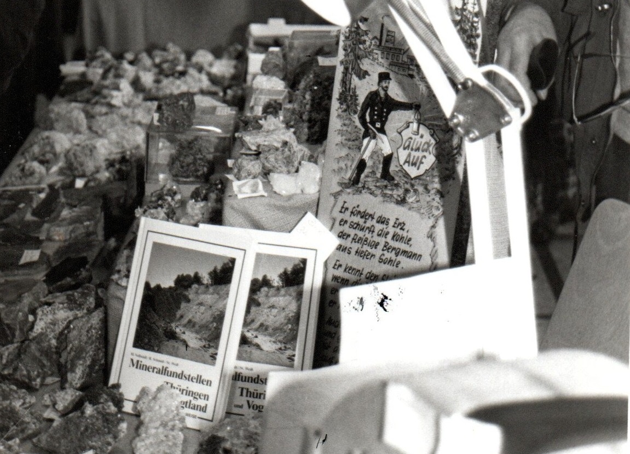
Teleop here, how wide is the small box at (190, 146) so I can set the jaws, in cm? About 11.0 centimetres.
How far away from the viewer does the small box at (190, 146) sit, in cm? About 117.5 centimetres.
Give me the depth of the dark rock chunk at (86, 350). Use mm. About 1068 millimetres.
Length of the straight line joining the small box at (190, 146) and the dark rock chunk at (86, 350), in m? About 0.287 metres.
